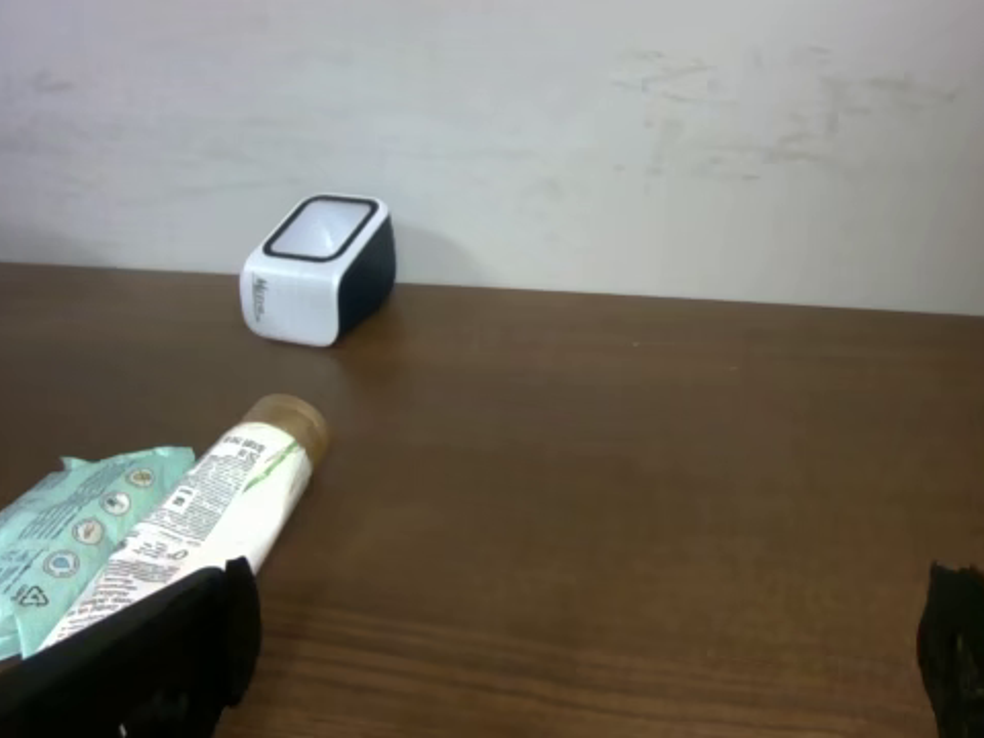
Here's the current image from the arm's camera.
Would a robot that believes the packet at pixel (17, 575) is further left than the tube in this view be mistaken?
a) no b) yes
a)
Sweeping the packet at pixel (17, 575) farther from the tube: fingers go on which side of the packet at pixel (17, 575), left or right, in the camera view?
a) left b) right
b)
